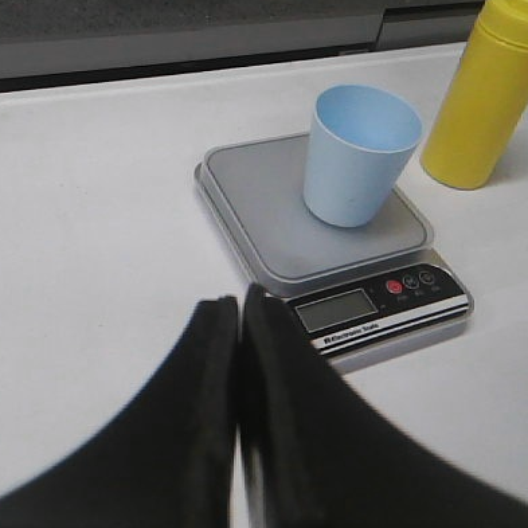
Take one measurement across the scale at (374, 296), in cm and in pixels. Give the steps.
Physical size ≈ 20.8 cm
Edges: (241, 144), (427, 344)
Size in the image = √((427 − 241)² + (344 − 144)²) = 273 px
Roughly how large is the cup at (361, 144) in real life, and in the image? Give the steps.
Physical size ≈ 10.0 cm
Edges: (343, 226), (375, 89)
Size in the image = √((375 − 343)² + (226 − 89)²) = 141 px
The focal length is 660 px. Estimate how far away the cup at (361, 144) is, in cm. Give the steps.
Depth = focal length × physical size / size in the image = 660 × 10.0 / 141 = 46.8 cm
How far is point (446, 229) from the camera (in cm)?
54.7
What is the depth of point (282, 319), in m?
0.11
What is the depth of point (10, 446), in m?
0.37
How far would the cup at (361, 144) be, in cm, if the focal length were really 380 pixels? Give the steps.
Depth = focal length × physical size / size in the image = 380 × 10.0 / 141 = 27.0 cm
